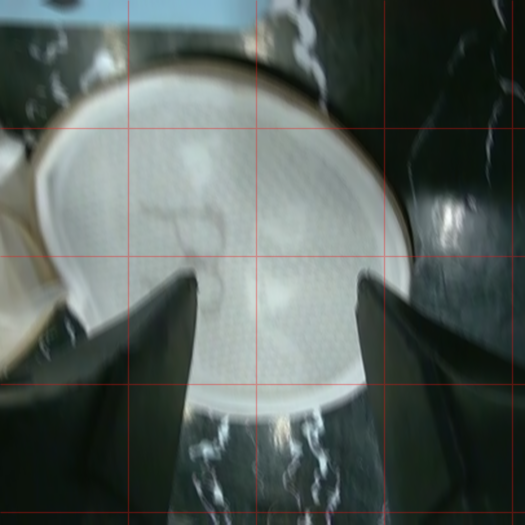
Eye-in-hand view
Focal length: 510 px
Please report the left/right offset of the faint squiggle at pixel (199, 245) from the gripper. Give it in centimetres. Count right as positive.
-3.1
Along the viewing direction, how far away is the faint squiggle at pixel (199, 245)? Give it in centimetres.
21.0
